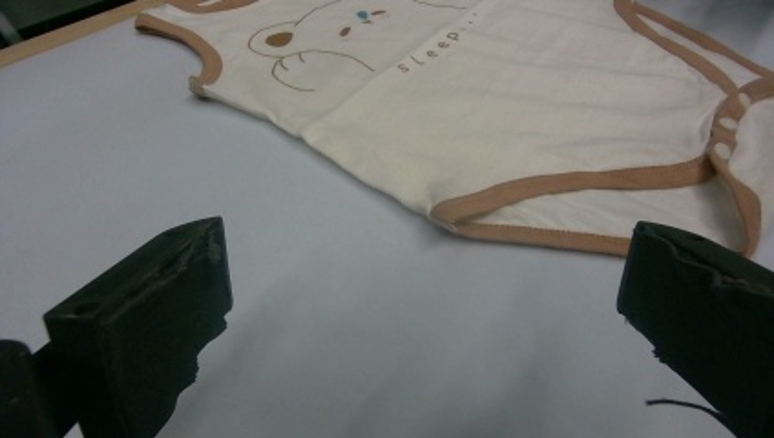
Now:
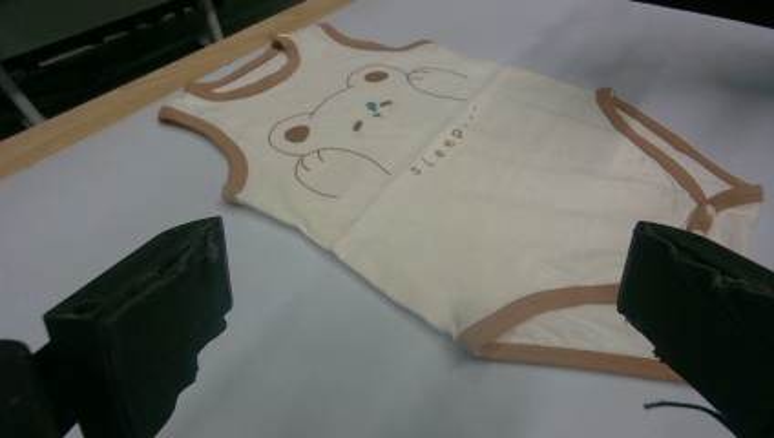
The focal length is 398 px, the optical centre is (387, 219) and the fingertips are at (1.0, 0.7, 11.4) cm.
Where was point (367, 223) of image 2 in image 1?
[342, 112]
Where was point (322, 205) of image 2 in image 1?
[296, 98]
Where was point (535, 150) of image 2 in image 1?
[540, 50]
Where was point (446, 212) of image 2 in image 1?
[433, 103]
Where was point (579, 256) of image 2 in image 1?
[583, 144]
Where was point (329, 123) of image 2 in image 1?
[315, 29]
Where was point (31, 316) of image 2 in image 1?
out of view
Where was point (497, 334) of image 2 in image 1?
[480, 214]
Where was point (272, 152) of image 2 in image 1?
[251, 54]
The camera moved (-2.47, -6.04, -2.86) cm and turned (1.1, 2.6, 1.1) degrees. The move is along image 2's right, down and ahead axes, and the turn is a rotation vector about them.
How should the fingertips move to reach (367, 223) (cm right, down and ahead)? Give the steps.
In image 1: (342, 112)
Lens distortion: small
Corrected for the turn = (342, 112) rotated by (-1.1, -2.6, -1.1) degrees = (322, 121)
Disparity in y = 121 - 223 = -102 px
Pixels from centre = 121 - 219 = -98 px
Depth = (focal length * move down - pixels from centre * move ahead) / disparity = (398 * (-6.04) - (-98) * (-2.86)) / (-102) = (-2403.92 - 280.28) / (-102) = -2684.2 / (-102) = 26.3 cm
Right of the camera = (x - centre x) * depth / focal length = (367 - 387) * 26.3 / 398 = -1.3 cm
Down from the camera = (y - centre y) * depth / focal length = (223 - 219) * 26.3 / 398 = 0.3 cm
Offset = (right, down, depth) - fingertips = (-1.3, 0.3, 26.3) - (1.0, 0.7, 11.4) = (-2.3, -0.4, 14.9) cm
Between the fingers? no
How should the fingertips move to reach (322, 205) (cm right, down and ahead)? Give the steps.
In image 1: (296, 98)
Lens distortion: small
Corrected for the turn = (296, 98) rotated by (-1.1, -2.6, -1.1) degrees = (275, 107)
Disparity in y = 107 - 205 = -98 px
Pixels from centre = 107 - 219 = -112 px
Depth = (focal length * move down - pixels from centre * move ahead) / disparity = (398 * (-6.04) - (-112) * (-2.86)) / (-98) = (-2403.92 - 320.32) / (-98) = -2724.24 / (-98) = 27.8 cm
Right of the camera = (x - centre x) * depth / focal length = (322 - 387) * 27.8 / 398 = -4.5 cm
Down from the camera = (y - centre y) * depth / focal length = (205 - 219) * 27.8 / 398 = -1.0 cm
Offset = (right, down, depth) - fingertips = (-4.5, -1.0, 27.8) - (1.0, 0.7, 11.4) = (-5.5, -1.7, 16.4) cm
Between the fingers? no
